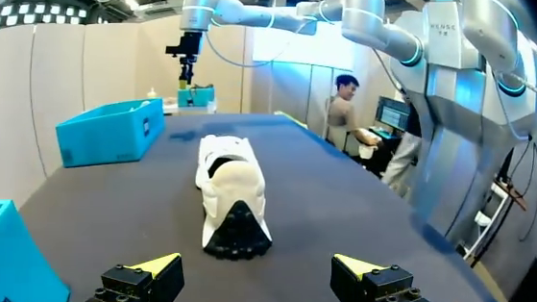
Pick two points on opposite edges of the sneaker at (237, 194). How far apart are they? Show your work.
Real size ~ 7.6 cm
Opposite edges: (201, 199), (264, 192)
Size in the image = sqrt((264 - 201)**2 + (199 - 192)**2) = 63 px
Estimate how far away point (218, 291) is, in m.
0.203
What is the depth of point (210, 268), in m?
0.232
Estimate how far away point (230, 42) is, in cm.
201.2
